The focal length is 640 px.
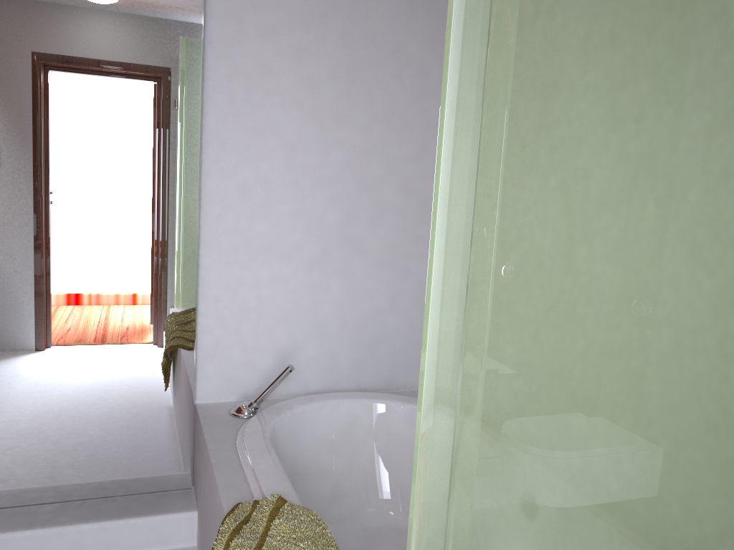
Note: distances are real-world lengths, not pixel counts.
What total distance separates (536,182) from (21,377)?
209 centimetres

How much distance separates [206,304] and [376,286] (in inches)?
25.7

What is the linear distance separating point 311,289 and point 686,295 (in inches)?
82.7

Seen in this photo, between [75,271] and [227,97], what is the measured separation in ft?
2.54

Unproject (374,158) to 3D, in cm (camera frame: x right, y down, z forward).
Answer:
(3, -44, 241)

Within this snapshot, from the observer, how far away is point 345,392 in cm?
245

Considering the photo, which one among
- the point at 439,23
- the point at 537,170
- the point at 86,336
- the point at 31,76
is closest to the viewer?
the point at 537,170

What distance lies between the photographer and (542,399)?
47 centimetres

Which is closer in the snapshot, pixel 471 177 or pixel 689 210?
pixel 689 210

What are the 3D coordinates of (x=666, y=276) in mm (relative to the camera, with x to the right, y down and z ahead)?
(169, 1, 359)

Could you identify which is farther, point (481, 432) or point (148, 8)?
point (148, 8)

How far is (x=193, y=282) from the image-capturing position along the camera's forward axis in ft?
7.33

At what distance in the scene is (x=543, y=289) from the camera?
466mm

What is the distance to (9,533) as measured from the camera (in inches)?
79.0

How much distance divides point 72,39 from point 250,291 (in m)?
1.00

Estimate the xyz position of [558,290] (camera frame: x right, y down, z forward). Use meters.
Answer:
(0.14, 0.01, 0.45)

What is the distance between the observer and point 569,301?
44 centimetres

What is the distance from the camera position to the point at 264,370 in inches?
94.3

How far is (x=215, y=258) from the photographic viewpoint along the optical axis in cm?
227

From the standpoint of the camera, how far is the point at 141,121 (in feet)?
6.88

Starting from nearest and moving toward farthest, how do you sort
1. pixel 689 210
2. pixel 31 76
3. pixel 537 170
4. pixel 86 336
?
pixel 689 210, pixel 537 170, pixel 31 76, pixel 86 336

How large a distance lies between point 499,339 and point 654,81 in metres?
0.23

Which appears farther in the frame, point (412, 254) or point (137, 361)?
point (412, 254)
